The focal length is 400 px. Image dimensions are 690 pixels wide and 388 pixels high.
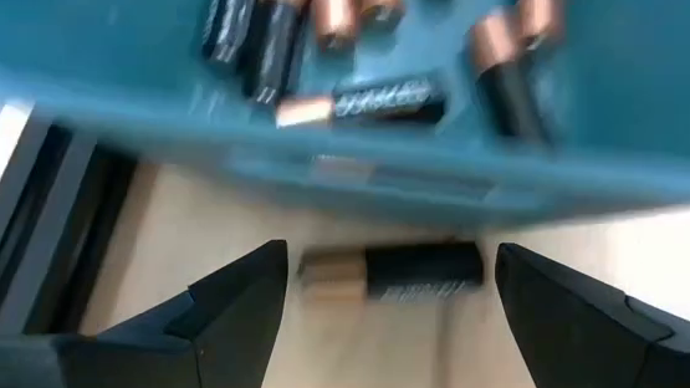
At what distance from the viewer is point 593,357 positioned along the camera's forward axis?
6.7 cm

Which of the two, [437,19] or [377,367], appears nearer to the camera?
[377,367]

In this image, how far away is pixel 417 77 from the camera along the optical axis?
0.390 ft

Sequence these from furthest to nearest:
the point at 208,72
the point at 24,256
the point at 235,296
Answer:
the point at 208,72 > the point at 24,256 > the point at 235,296

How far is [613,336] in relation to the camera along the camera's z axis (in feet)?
0.203

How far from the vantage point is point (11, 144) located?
115 millimetres

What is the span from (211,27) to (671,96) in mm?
123

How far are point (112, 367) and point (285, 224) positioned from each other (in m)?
0.076

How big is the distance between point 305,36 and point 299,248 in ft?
0.223

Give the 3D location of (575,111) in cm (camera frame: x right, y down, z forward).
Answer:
(6.9, -2.5, 11.8)

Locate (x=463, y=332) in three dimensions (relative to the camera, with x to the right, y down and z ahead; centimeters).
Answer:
(3.3, 3.8, 10.9)

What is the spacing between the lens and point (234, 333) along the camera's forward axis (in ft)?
0.233

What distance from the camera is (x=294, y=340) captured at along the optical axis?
10.8 cm

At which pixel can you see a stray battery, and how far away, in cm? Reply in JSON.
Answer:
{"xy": [391, 271], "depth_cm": 11.0}

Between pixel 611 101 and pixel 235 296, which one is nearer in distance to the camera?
pixel 235 296

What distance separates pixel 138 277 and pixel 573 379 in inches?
4.22

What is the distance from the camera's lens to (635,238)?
118mm

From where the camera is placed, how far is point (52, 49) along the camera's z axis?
0.278ft
